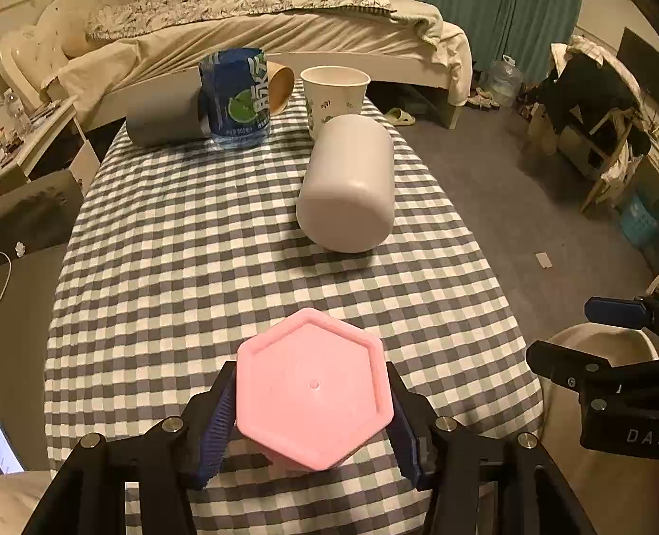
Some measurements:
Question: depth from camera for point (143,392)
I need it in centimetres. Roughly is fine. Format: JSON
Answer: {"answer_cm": 15}

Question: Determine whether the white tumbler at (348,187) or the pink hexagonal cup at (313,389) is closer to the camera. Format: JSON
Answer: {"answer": "pink hexagonal cup"}

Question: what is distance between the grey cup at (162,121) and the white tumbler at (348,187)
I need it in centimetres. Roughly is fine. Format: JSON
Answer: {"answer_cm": 25}

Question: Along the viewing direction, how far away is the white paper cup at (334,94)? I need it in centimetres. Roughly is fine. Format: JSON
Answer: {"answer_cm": 25}

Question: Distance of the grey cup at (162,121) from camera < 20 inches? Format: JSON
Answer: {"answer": true}

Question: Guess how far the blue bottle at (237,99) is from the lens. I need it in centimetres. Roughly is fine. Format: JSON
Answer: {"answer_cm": 25}

